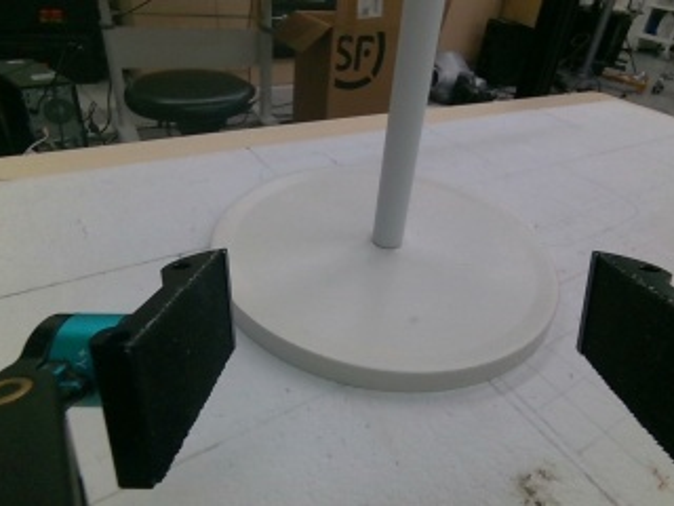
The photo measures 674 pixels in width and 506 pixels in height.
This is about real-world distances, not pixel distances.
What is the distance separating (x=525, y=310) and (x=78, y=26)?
9.135 feet

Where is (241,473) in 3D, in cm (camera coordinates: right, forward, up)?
(-3.5, 16.9, -8.1)

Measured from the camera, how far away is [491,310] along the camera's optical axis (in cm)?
23.9

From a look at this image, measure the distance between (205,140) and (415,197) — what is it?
0.737ft

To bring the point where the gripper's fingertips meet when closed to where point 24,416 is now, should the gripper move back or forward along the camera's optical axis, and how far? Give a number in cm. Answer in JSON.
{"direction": "back", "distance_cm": 5.8}

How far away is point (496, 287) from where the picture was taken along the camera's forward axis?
0.26 meters

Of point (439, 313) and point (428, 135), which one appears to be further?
point (428, 135)

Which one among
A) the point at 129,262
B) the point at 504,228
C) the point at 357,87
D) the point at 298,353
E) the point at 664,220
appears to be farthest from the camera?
the point at 357,87

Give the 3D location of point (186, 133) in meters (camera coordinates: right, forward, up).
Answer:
(-0.372, 1.156, 0.296)

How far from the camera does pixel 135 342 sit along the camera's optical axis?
66 mm

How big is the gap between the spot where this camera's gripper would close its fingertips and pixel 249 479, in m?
0.10

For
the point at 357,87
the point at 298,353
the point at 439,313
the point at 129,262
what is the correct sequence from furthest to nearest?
the point at 357,87
the point at 129,262
the point at 439,313
the point at 298,353

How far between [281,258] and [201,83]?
1107mm

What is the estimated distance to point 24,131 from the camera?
4.733 feet

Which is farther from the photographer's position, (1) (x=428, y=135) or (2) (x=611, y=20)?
(2) (x=611, y=20)

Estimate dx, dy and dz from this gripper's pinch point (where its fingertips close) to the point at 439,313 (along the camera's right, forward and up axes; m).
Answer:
(0.037, 0.120, -0.023)

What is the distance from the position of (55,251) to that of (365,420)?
0.654 ft

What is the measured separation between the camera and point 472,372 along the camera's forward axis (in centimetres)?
20.7

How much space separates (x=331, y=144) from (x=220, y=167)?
0.372 feet

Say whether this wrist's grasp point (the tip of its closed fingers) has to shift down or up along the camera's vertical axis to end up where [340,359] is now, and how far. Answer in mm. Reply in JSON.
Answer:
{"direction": "down", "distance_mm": 40}

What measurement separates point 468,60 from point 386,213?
10.835 ft

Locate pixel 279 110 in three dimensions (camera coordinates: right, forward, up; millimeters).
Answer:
(-290, 2330, 719)

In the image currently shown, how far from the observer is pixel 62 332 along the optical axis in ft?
0.26

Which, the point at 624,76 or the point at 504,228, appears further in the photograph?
the point at 624,76

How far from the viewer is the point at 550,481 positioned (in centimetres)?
17.4

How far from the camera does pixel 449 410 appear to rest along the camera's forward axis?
0.20 m

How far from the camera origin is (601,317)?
0.09 metres
